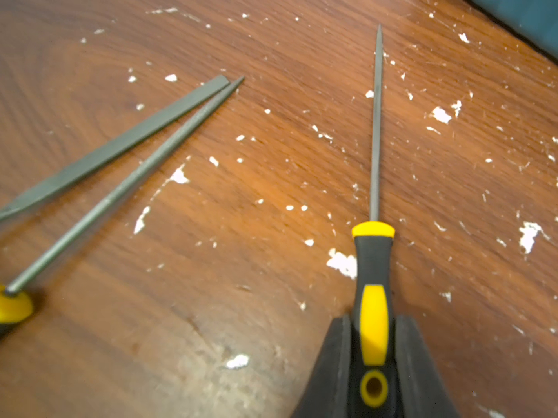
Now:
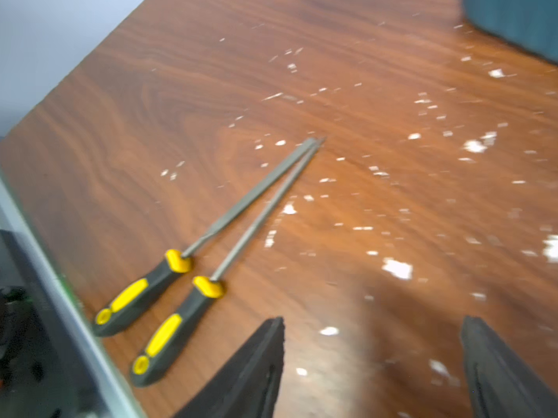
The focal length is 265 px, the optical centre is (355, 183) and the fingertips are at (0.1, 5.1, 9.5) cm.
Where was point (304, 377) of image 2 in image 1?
out of view
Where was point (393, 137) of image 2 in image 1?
[342, 92]
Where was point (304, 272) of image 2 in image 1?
[198, 272]
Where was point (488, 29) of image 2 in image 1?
out of view
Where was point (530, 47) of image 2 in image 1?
[500, 14]
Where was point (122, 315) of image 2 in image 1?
out of view
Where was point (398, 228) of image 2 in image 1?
[347, 209]
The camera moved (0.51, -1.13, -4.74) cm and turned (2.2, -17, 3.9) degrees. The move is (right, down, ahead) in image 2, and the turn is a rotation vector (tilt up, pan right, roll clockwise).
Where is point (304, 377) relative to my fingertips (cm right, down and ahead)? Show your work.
Match in image 1: out of view, so can't triangulate
Estimated depth ≈ 13.9 cm
Right of the camera ≈ -2.7 cm
Down from the camera ≈ 9.6 cm
Offset = (right, down, depth) − fingertips = (-2.7, 9.6, 13.9) − (0.1, 5.1, 9.5) = (-2.8, 4.5, 4.4) cm
Between the fingers? no
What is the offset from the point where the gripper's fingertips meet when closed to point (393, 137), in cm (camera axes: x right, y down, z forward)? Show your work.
Match in image 1: (342, 92)
Lens distortion: small
With the camera's turn undone = (342, 92) rotated by (-2.2, 17, -3.9) degrees = (416, 99)
Disparity in y = 99 − 137 = -38 px
Pixels from centre = 99 − 183 = -84 px
Depth = (focal length × move down − pixels from centre × move ahead) / disparity = (265 × (-1.13) − (-84) × (-4.74)) / (-38) = (-299.45 − 398.16) / (-38) = -697.61 / (-38) = 18.4 cm
Right of the camera ≈ 2.7 cm
Down from the camera ≈ -2.9 cm
Offset = (right, down, depth) − fingertips = (2.7, -2.9, 18.4) − (0.1, 5.1, 9.5) = (2.6, -8.0, 8.9) cm
Between the fingers? no
